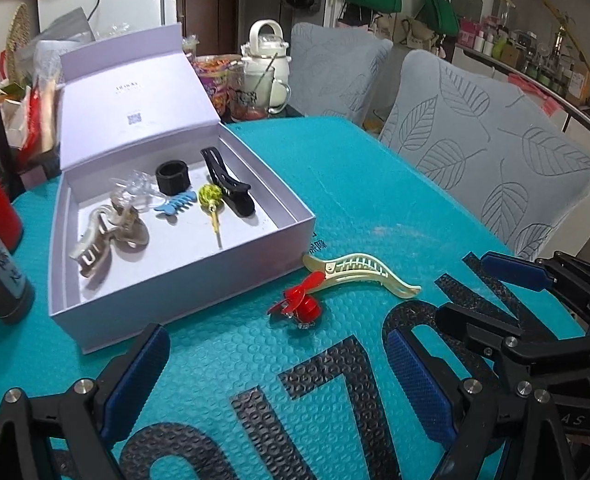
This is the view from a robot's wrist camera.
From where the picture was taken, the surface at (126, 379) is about 7 cm away.
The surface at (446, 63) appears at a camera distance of 44 cm.
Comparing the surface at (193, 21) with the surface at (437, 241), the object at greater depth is the surface at (193, 21).
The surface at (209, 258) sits 19 cm from the camera.
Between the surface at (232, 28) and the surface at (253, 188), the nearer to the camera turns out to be the surface at (253, 188).
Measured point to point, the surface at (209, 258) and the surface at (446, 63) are 59 cm apart.
